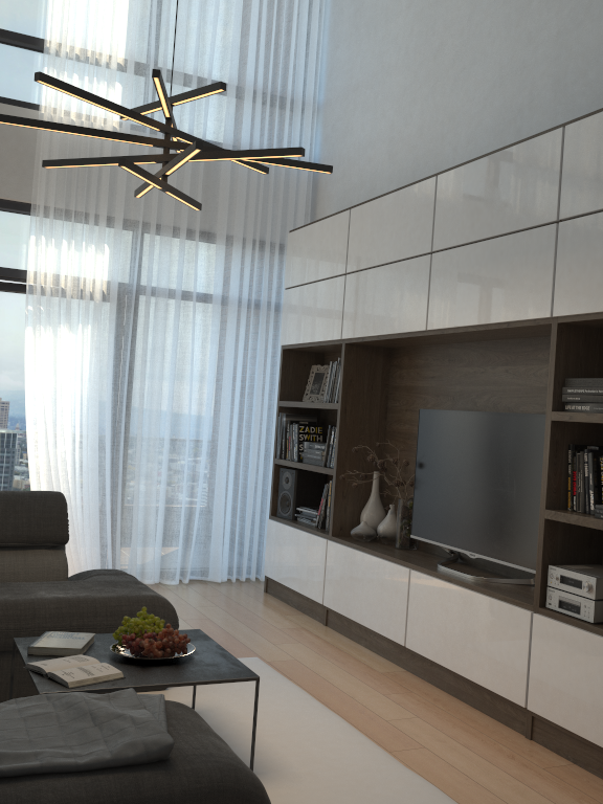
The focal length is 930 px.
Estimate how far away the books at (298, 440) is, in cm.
626.9
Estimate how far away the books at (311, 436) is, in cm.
611.2
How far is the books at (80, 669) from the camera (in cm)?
302.5
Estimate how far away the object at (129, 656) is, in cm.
330.2
